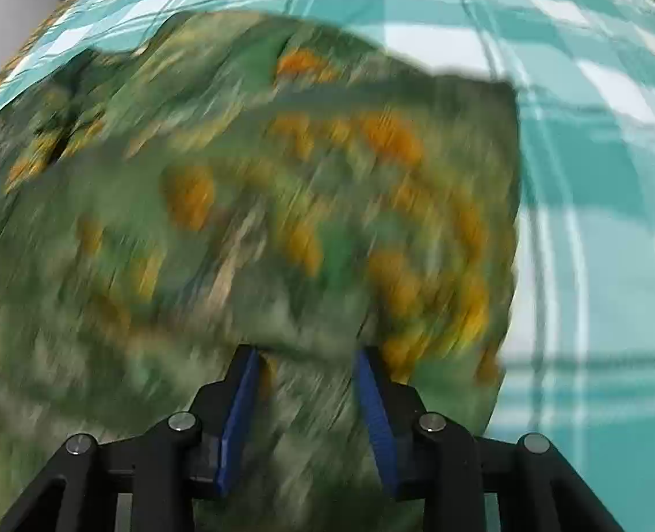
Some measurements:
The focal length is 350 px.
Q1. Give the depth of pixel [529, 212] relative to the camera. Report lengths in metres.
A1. approx. 0.156 meters

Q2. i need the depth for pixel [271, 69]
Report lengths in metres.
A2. approx. 0.173 meters

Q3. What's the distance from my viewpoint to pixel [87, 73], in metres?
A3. approx. 0.236 meters

